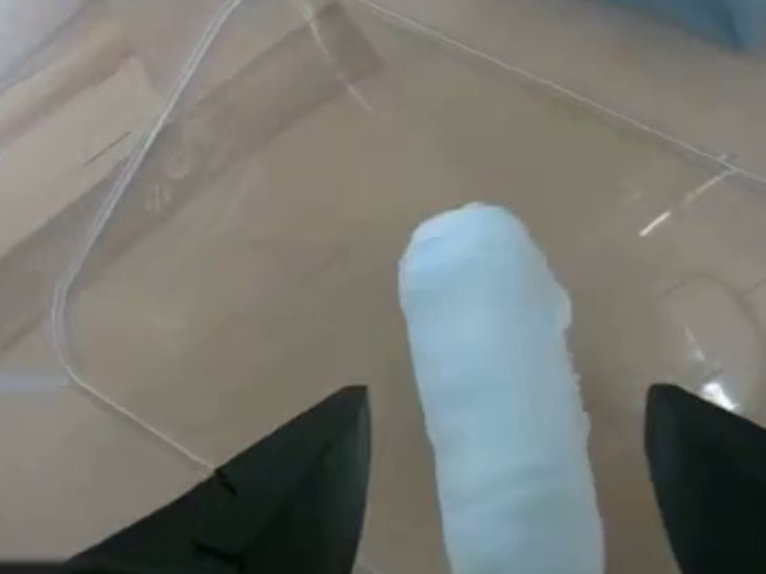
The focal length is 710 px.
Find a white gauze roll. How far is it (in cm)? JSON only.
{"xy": [482, 299], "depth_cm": 13.7}
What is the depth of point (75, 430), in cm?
17.6
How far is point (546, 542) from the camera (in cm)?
12.9
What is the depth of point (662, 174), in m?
0.164
